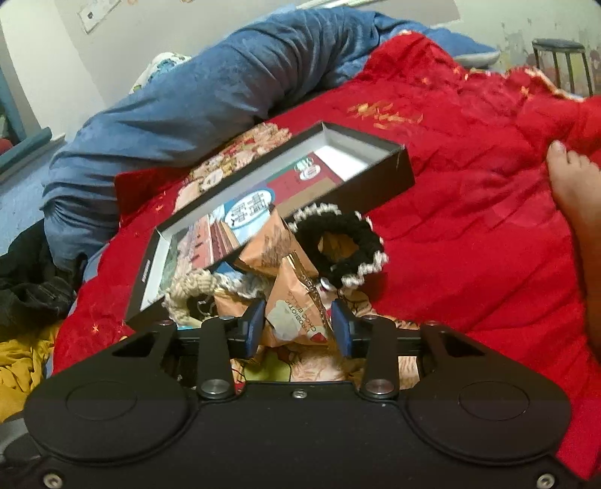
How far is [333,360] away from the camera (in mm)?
161

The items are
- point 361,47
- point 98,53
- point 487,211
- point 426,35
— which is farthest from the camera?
point 98,53

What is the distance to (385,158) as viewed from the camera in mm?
232

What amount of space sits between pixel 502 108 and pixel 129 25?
1.572 meters

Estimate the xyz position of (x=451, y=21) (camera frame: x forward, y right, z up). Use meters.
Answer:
(0.859, 0.707, 0.994)

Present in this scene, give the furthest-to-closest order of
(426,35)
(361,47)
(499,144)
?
(361,47), (426,35), (499,144)

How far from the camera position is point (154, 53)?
3.371 feet

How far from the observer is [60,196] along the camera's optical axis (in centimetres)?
55.1

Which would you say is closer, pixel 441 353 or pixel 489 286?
pixel 441 353

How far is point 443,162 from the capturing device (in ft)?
0.797

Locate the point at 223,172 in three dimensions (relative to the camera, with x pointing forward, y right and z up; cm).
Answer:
(56.3, -15.8, 13.3)

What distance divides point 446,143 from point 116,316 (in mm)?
463

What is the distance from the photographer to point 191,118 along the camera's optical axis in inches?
24.99

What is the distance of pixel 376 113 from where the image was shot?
0.436 m

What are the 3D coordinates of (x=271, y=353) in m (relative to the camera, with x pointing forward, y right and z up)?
(0.182, -0.019, -0.080)

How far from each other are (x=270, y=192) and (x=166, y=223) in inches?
7.28

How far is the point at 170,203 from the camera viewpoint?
0.575 m

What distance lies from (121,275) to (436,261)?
468 mm

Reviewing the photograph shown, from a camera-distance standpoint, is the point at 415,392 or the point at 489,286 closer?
the point at 415,392

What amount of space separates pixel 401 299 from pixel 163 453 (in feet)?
0.527

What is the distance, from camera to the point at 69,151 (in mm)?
569

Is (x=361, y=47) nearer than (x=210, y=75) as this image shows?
No

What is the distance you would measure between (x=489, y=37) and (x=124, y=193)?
64.92 inches
